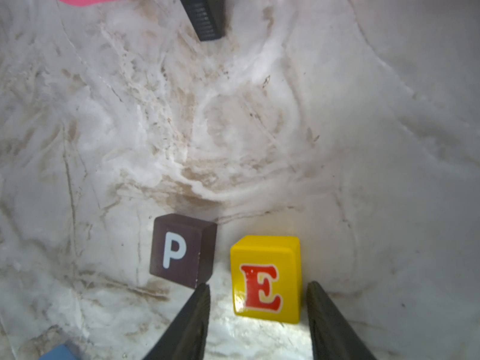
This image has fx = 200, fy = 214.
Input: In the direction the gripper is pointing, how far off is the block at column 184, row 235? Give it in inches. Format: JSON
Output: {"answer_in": 0.6}
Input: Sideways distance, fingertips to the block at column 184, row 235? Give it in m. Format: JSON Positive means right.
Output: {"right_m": -0.039}
